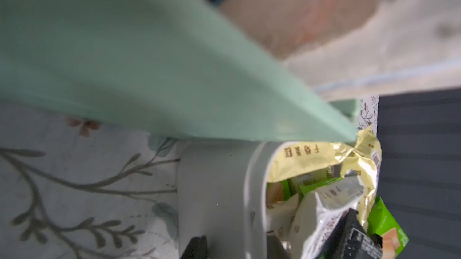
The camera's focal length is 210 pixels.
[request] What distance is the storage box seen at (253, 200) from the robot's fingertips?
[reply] Looks like 2.9 cm.
